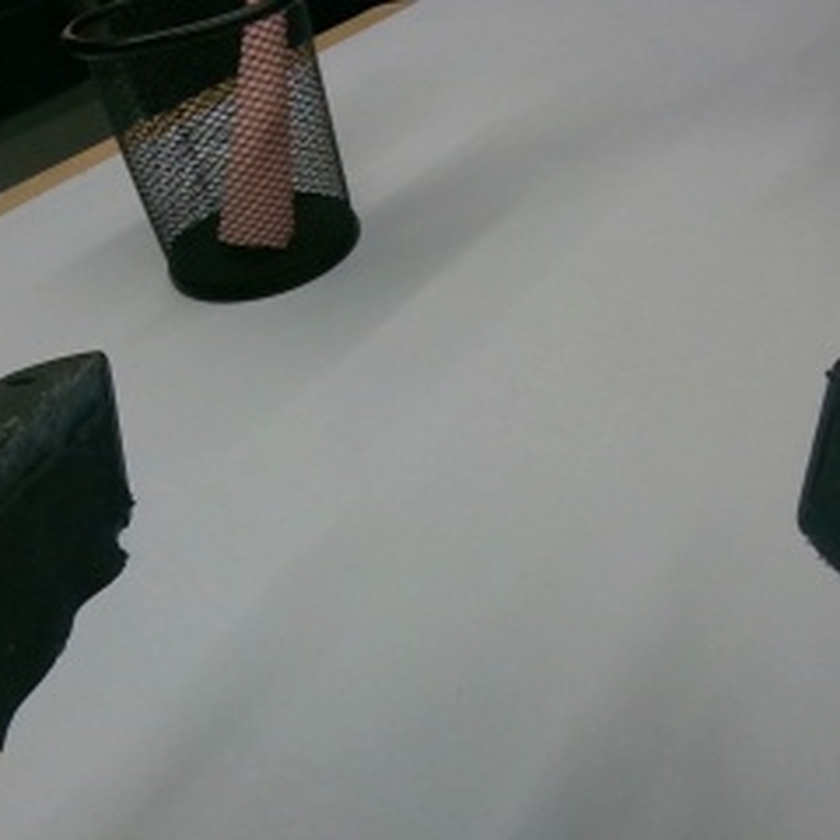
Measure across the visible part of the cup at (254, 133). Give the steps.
Actual size: about 7.7 cm
Edge pixels: (124, 160), (329, 118)
Size in pixels = sqrt((329 - 124)^2 + (160 - 118)^2) = 209 px
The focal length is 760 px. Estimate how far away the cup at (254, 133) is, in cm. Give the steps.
Distance from the camera = focal length * actual size / size in pixels = 760 * 7.7 / 209 = 28.0 cm
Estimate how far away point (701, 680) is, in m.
0.153
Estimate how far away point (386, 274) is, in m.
0.299
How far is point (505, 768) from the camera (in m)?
0.146
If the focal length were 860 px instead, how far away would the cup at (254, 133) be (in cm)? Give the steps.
Distance from the camera = focal length * actual size / size in pixels = 860 * 7.7 / 209 = 31.7 cm
